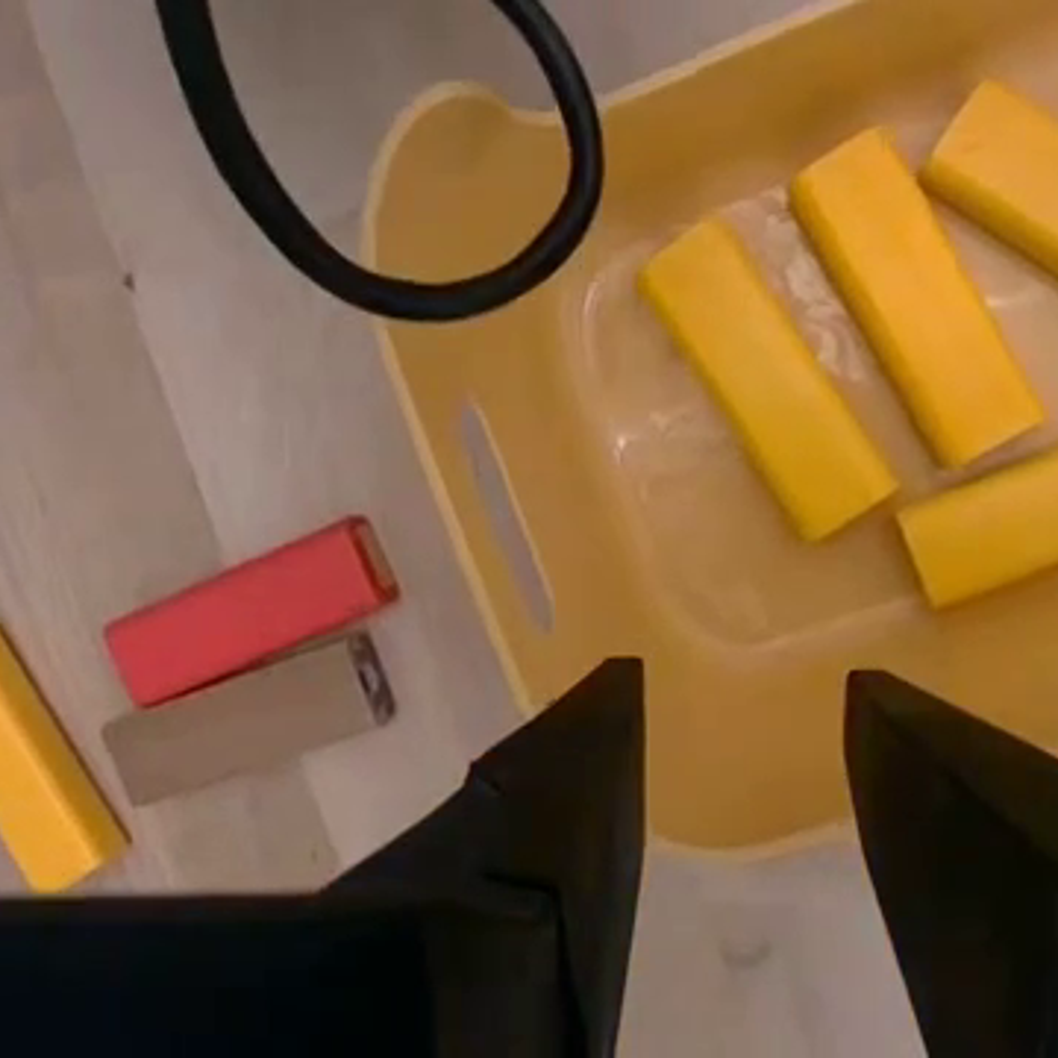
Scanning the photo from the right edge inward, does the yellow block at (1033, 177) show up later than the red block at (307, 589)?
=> no
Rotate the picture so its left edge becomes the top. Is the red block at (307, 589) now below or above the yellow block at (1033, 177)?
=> above
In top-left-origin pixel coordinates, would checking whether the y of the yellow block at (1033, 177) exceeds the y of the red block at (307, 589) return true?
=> no
